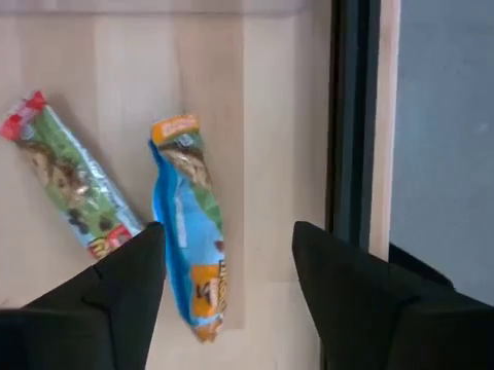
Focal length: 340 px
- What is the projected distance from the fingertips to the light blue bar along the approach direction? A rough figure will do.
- 3 inches
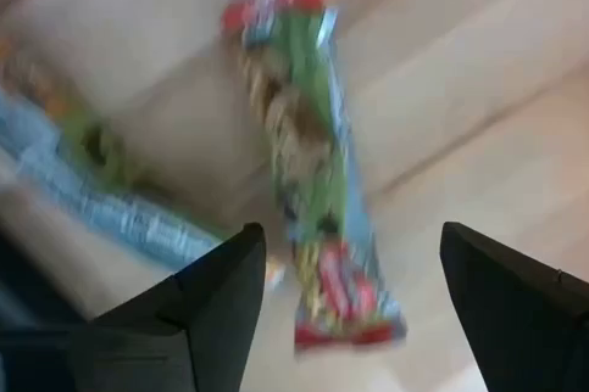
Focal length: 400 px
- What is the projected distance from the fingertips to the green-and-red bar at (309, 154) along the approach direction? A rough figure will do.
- 1 inch
